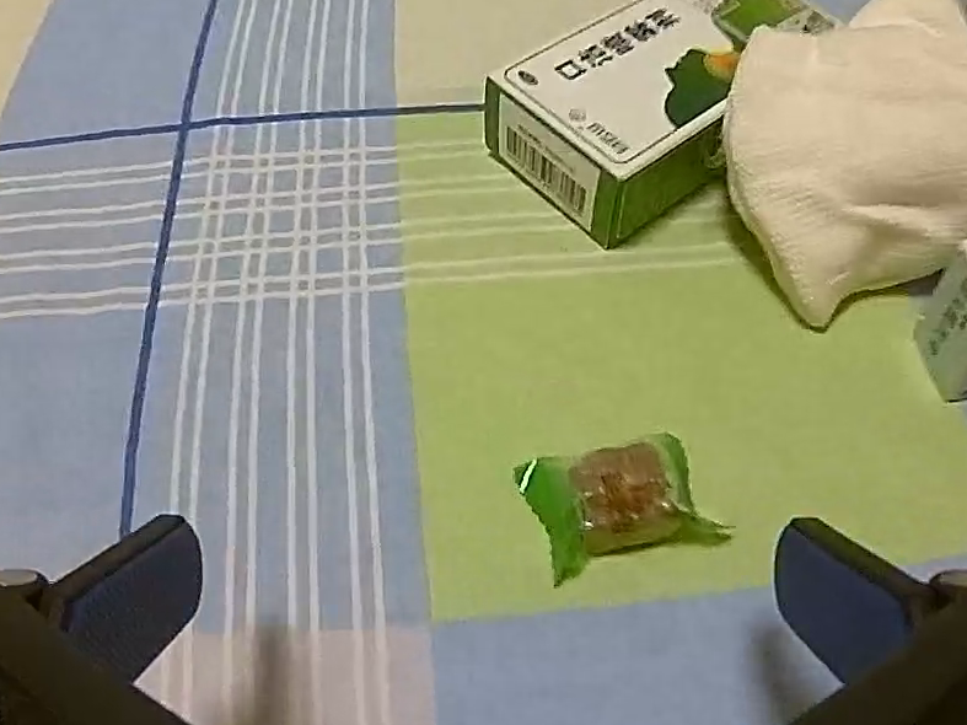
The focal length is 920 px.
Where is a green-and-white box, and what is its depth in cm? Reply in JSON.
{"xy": [607, 119], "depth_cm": 25.3}
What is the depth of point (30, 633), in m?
0.08
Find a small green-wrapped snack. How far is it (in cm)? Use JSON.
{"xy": [627, 497], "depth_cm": 19.7}
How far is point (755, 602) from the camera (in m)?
0.20
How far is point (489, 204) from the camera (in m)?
0.27
